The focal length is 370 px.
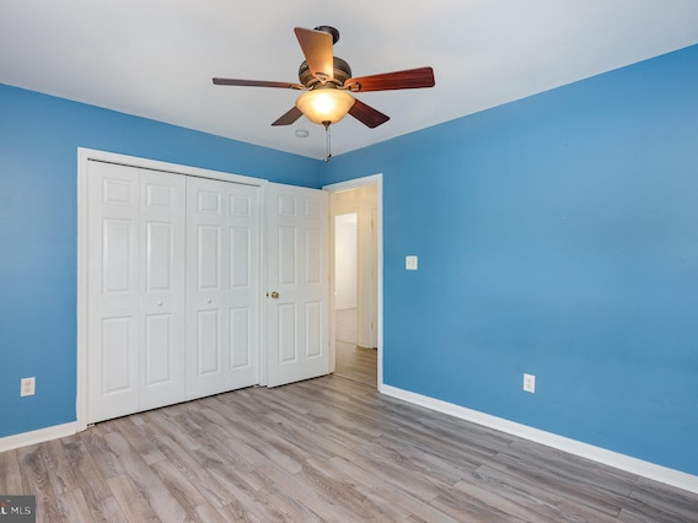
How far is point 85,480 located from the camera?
2.21 meters

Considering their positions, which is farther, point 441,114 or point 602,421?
point 441,114

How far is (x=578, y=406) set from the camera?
259cm

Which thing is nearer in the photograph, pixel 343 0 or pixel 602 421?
pixel 343 0

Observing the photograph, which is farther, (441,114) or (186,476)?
(441,114)

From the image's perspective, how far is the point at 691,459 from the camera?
2.19 meters

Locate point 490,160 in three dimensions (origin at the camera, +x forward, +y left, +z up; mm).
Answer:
(3047, -1148, 822)

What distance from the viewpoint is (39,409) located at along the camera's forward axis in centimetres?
270

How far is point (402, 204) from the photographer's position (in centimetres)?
367

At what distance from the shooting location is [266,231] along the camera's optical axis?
3935 mm

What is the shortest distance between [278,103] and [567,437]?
3.24 metres

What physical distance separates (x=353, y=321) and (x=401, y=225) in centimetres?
486

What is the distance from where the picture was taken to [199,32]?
2.04 meters

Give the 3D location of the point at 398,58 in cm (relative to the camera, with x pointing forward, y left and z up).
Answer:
(230, -30, 125)

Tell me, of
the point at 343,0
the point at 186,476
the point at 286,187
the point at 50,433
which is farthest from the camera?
the point at 286,187

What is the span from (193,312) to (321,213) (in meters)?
1.78

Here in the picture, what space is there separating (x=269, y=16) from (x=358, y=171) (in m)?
2.28

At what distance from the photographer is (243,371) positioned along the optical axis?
385cm

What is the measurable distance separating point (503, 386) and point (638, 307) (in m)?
1.08

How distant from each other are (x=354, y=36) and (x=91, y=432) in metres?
3.33

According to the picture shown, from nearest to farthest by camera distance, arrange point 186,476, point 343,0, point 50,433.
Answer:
point 343,0
point 186,476
point 50,433

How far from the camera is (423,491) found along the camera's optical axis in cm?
214

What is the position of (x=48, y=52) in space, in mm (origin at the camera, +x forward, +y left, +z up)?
(2213, 1799, 1254)
